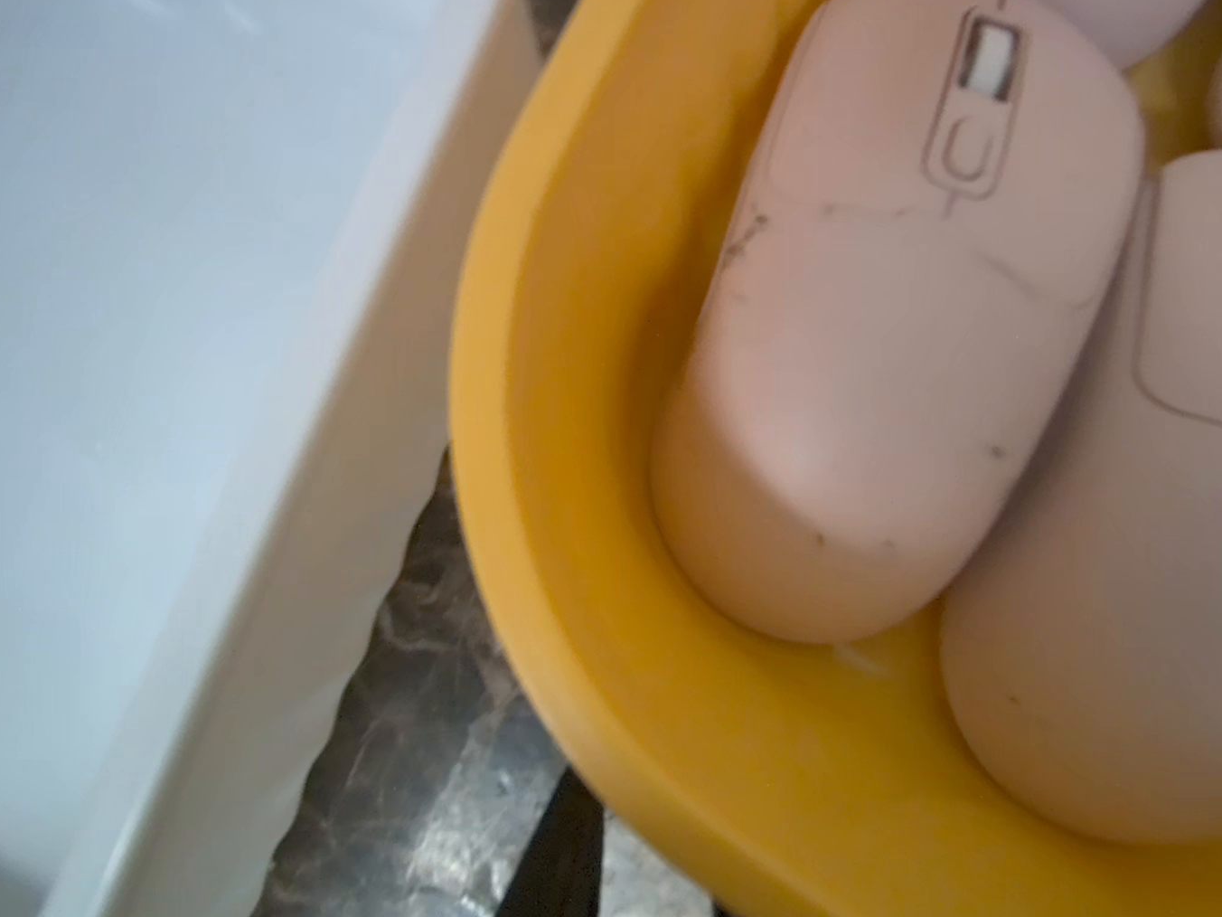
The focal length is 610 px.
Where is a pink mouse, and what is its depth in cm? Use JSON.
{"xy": [944, 165], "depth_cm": 8.8}
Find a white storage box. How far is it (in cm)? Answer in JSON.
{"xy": [149, 127], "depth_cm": 13.3}
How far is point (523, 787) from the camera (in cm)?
12.1
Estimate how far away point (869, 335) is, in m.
0.085
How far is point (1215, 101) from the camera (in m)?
0.108
